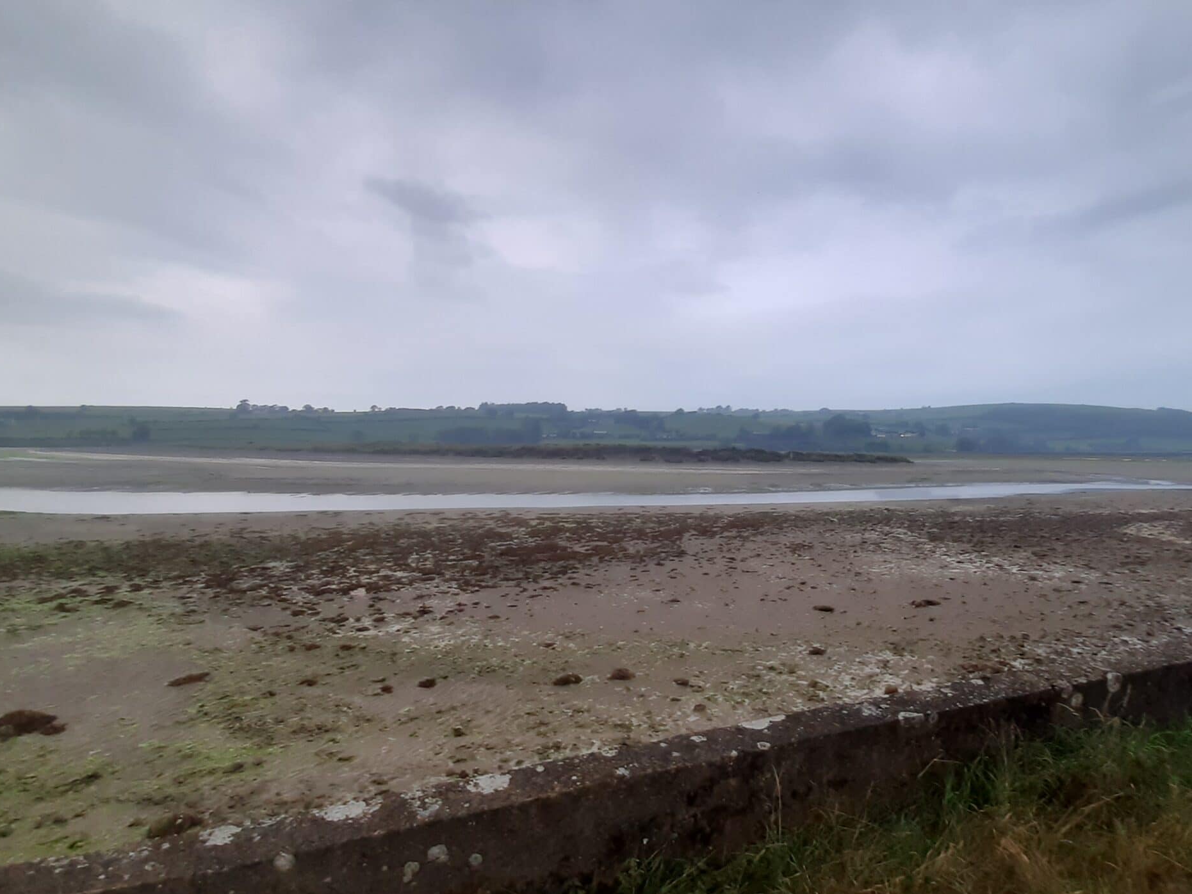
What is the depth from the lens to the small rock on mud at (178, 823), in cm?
235.9
